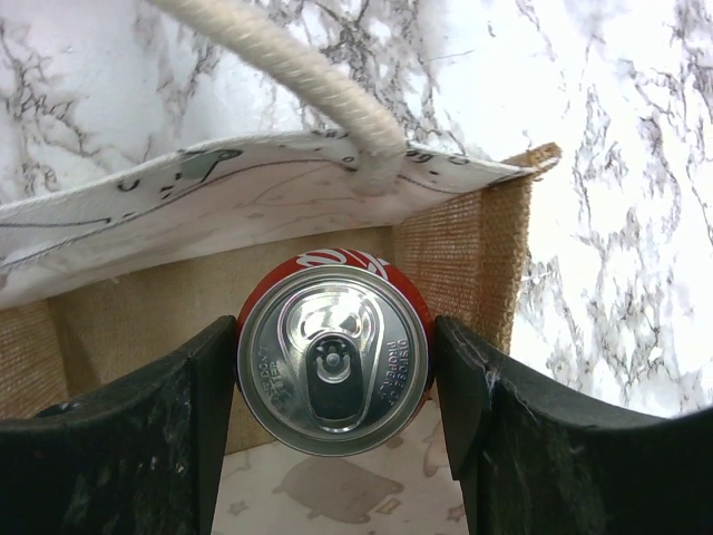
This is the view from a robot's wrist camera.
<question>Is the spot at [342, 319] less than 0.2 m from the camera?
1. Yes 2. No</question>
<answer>1.</answer>
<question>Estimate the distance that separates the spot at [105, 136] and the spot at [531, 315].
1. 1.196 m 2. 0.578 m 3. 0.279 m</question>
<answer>3.</answer>
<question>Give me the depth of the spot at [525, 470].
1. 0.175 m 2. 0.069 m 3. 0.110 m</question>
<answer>2.</answer>
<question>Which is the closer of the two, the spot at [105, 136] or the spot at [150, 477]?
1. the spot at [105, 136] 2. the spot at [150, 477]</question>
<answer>2.</answer>
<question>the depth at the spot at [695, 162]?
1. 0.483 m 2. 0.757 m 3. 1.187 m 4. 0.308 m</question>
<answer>4.</answer>
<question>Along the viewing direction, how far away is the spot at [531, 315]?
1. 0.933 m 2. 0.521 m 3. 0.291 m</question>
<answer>3.</answer>
